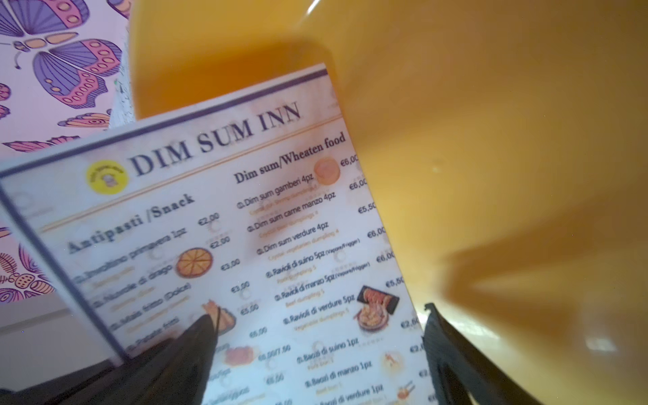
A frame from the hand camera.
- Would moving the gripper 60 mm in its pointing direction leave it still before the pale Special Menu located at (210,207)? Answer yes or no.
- no
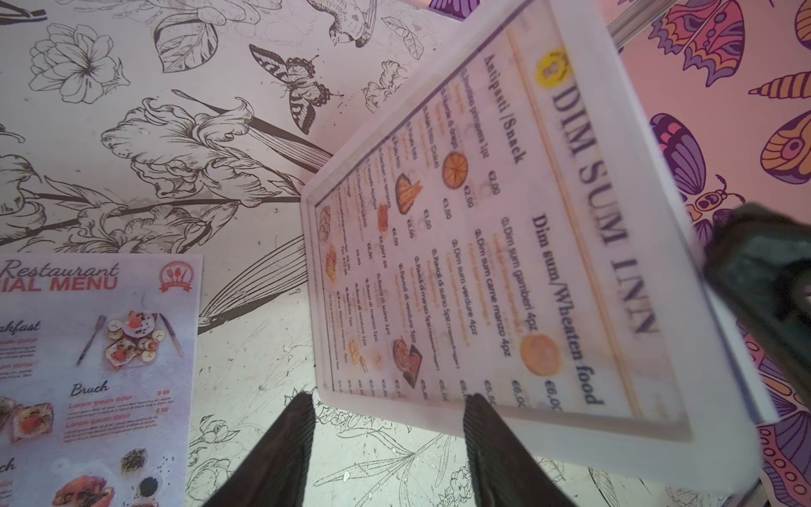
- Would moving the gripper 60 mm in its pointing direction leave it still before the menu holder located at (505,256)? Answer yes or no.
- no
